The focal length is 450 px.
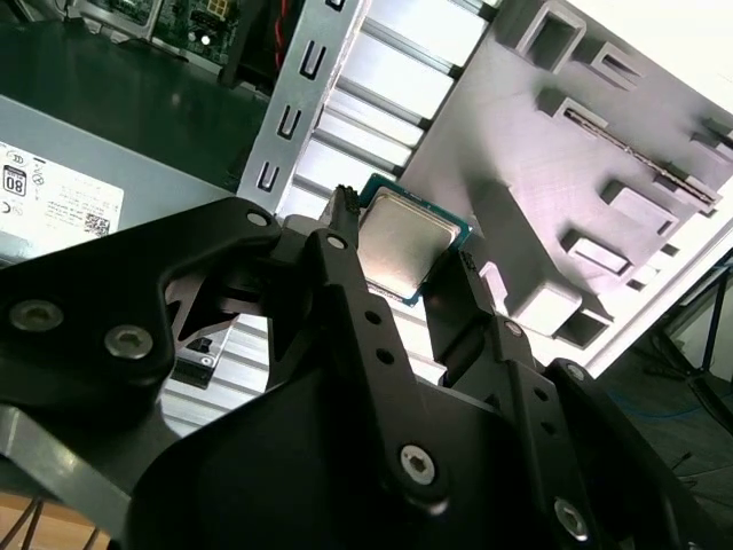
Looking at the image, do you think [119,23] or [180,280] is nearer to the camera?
[180,280]

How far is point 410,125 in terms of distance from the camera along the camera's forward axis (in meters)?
0.33

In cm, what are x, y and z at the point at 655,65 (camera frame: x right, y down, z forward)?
(19.1, -13.6, 29.6)

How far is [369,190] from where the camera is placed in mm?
142

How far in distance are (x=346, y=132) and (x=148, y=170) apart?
0.17 m

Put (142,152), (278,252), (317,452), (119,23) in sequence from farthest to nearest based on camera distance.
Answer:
(119,23)
(142,152)
(278,252)
(317,452)

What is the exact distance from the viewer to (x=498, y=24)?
0.29 meters

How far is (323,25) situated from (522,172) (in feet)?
0.78

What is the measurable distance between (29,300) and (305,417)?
0.141 feet

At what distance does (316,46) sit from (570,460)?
0.13 metres

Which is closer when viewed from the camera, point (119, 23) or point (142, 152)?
point (142, 152)

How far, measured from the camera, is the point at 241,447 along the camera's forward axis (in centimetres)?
6.1

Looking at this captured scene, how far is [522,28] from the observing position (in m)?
0.26

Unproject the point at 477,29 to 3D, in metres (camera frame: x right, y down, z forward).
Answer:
(0.072, -0.158, 0.291)

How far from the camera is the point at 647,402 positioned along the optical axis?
1.68 m

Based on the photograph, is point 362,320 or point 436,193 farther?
point 436,193

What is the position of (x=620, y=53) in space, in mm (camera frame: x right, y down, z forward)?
(155, -133, 273)

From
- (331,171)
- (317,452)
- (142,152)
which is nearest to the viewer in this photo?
(317,452)

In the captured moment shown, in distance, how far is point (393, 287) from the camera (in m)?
0.16

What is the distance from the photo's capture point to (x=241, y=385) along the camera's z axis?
0.47m

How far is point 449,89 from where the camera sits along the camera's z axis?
0.31 m

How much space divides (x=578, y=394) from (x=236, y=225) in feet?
0.29

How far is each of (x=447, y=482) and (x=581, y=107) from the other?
292 mm
